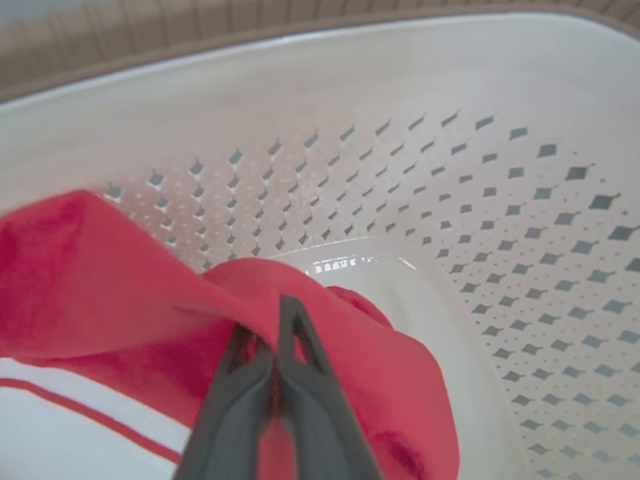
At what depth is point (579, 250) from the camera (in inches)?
6.83

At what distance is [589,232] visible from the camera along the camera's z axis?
0.552 feet

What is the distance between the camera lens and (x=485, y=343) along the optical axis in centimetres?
23.0

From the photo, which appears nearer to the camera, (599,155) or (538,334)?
(599,155)

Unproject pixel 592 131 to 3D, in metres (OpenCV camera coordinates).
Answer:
(0.092, -0.036, 0.154)

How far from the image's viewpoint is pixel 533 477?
8.16 inches

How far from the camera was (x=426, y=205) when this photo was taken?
21.8 centimetres

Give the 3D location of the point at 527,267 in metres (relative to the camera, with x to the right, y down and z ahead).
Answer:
(0.092, 0.013, 0.196)

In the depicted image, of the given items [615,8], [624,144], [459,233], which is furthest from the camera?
[459,233]

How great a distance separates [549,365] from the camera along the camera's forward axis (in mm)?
200

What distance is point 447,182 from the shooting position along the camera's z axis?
20.1cm

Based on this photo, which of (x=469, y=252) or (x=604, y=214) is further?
(x=469, y=252)

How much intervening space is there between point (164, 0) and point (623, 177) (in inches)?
5.95

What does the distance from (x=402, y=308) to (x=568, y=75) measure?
0.486ft

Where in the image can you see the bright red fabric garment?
(73, 295)

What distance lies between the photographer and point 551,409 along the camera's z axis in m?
0.202

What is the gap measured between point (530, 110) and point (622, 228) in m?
0.053

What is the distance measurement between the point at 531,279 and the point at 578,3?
11.1 cm
